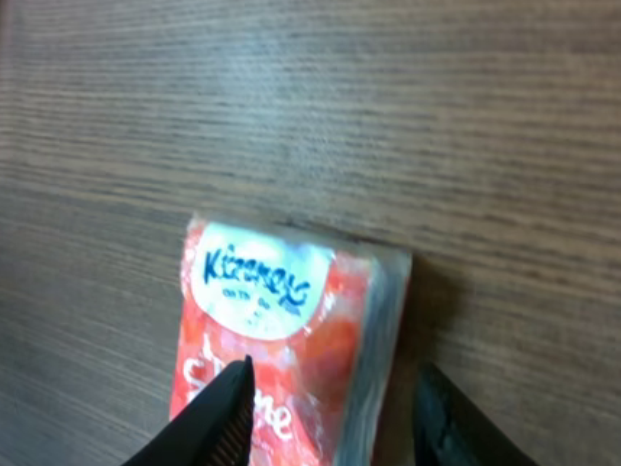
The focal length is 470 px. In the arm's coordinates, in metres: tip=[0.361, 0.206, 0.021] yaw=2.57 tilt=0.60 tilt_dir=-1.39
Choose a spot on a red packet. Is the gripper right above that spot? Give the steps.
Red packet: at (294, 293)
Spot straight below the gripper: (352, 367)
Error right in the image ≈ -0.014 m
Error up in the image ≈ 0.016 m
Image right, in the arm's axes = (cos(yaw), sin(yaw)) = (cos(2.57), sin(2.57)) = (-0.841, 0.541)
Image up, in the arm's axes = (-sin(yaw), cos(yaw)) = (-0.541, -0.841)
Move = error right × image right + error up × image up = -0.014 × (-0.841, 0.541) + 0.016 × (-0.541, -0.841) = (0.003, -0.021) m
Target = tip + move = (0.361, 0.206) + (0.003, -0.021) = (0.364, 0.185) m
Length of the move = √(0.003² + (-0.021)²) = 0.021 m
Lined up (within 0.02 m)? 0.021 ≥ 0.02, so no
